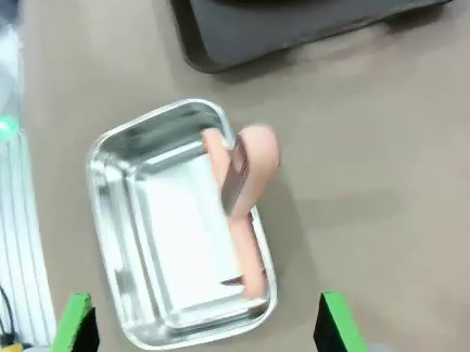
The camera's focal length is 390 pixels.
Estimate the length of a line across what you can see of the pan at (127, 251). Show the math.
Real span: about 18.7 cm
Edge pixels: (146, 113), (209, 341)
Apparent span = sqrt((209 - 146)^2 + (341 - 113)^2) = 237 px
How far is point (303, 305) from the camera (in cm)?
31.1
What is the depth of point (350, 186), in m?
0.314
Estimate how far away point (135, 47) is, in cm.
40.3
